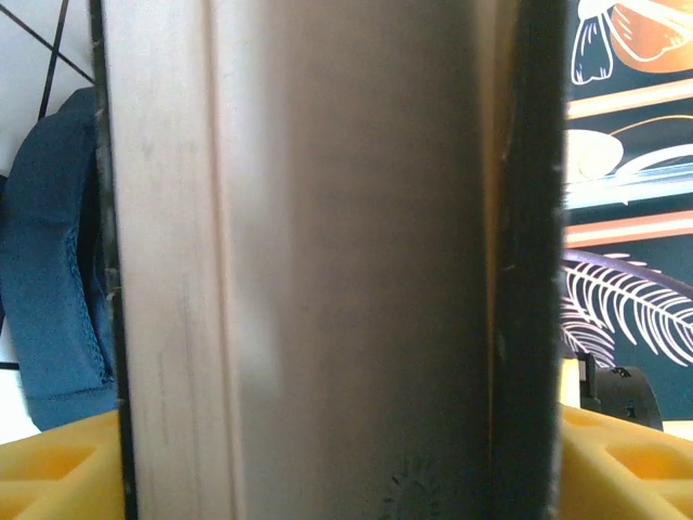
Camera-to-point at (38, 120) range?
25.9 centimetres

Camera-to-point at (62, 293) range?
21.2 centimetres

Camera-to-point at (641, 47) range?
48.6 centimetres

